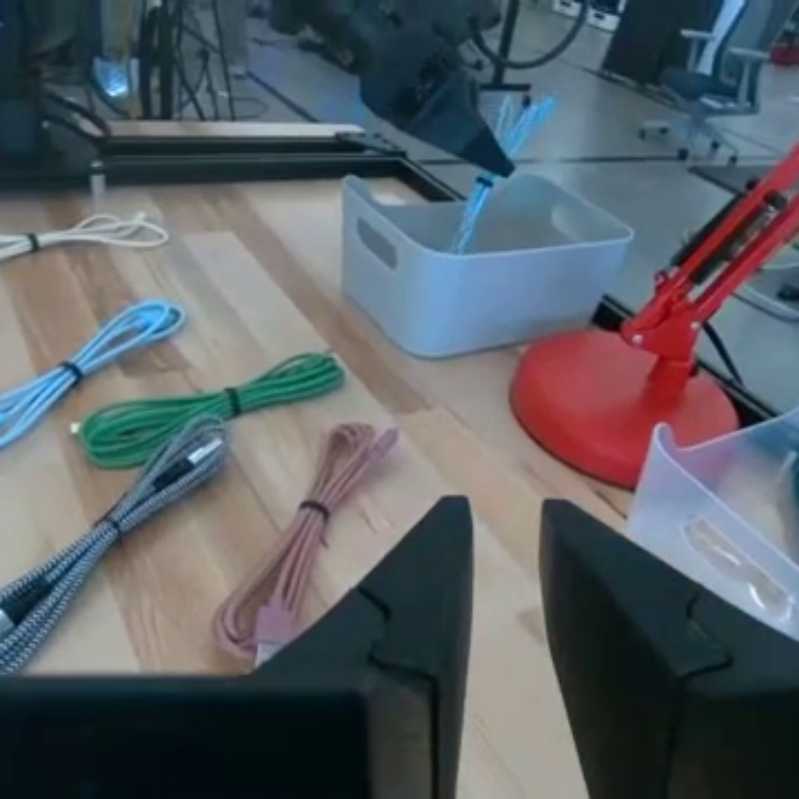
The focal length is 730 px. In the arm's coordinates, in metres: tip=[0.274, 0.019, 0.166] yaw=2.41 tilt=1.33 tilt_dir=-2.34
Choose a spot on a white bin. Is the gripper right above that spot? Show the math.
White bin: at (513, 291)
Going straight down, the gripper lands: below the picture
Offset right in the picture ≈ 0.059 m
Offset up in the picture ≈ 0.366 m
Picture right, in the arm's axes = (cos(yaw), sin(yaw)) = (cos(2.41), sin(2.41)) = (-0.744, 0.668)
Picture up, in the arm's axes = (-sin(yaw), cos(yaw)) = (-0.668, -0.744)
Move = offset right * picture right + offset up * picture up = 0.059 * (-0.744, 0.668) + 0.366 * (-0.668, -0.744) = (-0.288, -0.233) m
New position = tip + move = (0.274, 0.019) + (-0.288, -0.233) = (-0.014, -0.214) m
Distance to move = sqrt((-0.288)^2 + (-0.233)^2) = 0.370 m
Lined up (within 0.02 m)? 0.370 >= 0.02, so no
